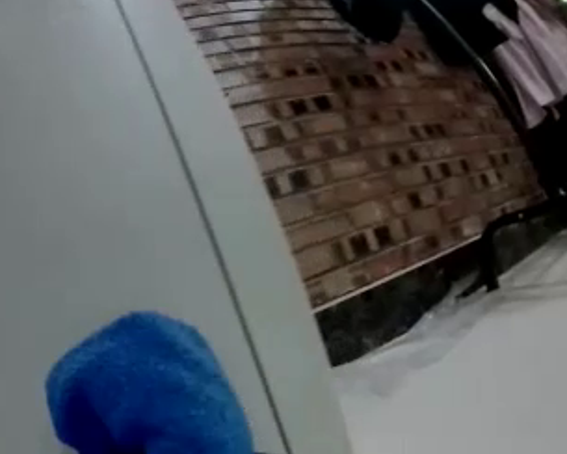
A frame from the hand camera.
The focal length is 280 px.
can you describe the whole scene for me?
the view is tilted, with a pale flat panel on the left and something blue and fuzzy in front of it at the bottom. behind it is a brown brick wall with a dark strip along its base. on the right there's a black metal frame with dark and pink fabric near it, and some clear plastic on a white surface.
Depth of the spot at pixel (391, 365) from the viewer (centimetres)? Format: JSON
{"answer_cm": 42.3}
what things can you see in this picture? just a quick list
blue fuzzy cloth, pale panel, brick wall, black metal frame, pink fabric, clear plastic
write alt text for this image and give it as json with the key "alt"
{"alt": "tilted view of a fuzzy blue cloth against a pale panel, with a brick wall and a black metal frame behind"}
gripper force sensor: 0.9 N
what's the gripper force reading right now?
0.9 N
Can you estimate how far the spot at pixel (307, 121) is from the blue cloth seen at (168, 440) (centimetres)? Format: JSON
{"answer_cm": 76.6}
